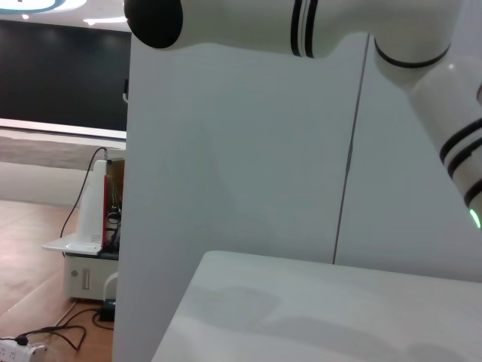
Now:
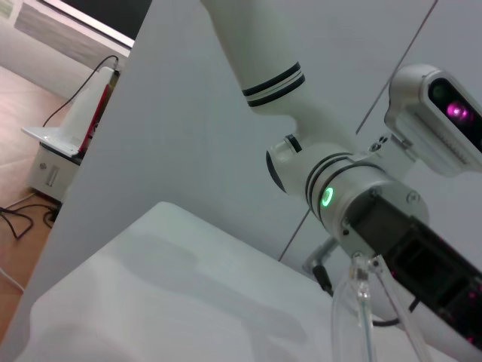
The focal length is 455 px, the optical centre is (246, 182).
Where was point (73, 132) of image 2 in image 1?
[90, 231]
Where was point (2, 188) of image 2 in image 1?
[45, 309]
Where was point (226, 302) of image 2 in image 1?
[306, 315]
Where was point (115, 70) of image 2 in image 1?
[107, 160]
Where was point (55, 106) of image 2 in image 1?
[64, 216]
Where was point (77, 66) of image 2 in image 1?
[69, 173]
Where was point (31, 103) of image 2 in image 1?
[39, 222]
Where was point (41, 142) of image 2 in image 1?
[64, 252]
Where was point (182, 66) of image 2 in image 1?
[177, 126]
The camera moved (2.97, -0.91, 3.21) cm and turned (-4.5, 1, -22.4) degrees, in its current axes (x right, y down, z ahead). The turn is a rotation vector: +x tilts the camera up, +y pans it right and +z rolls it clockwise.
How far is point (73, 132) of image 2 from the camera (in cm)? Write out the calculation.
In image 1: (90, 231)
Lens distortion: small
Without the rotation = (90, 231) rotated by (4.5, -1, 22.4) degrees = (81, 131)
Disparity in x = 81 − 73 = 8 px, too small to triangulate
Estimated depth ≈ 224.6 cm
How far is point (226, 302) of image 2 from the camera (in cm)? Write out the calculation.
In image 1: (306, 315)
Lens distortion: small
Without the rotation = (306, 315) rotated by (4.5, -1, 22.4) degrees = (250, 289)
Disparity in x = 250 − 226 = 24 px
Pixels from centre = 250 − 246 = 4 px
Depth = (focal length × move right − pixels from centre × move ahead) ÷ disparity = (455 × 2.97 − 4 × 3.21) ÷ 24 = (1351.35 − 12.84) ÷ 24 = 1338.51 ÷ 24 = 55.8 cm
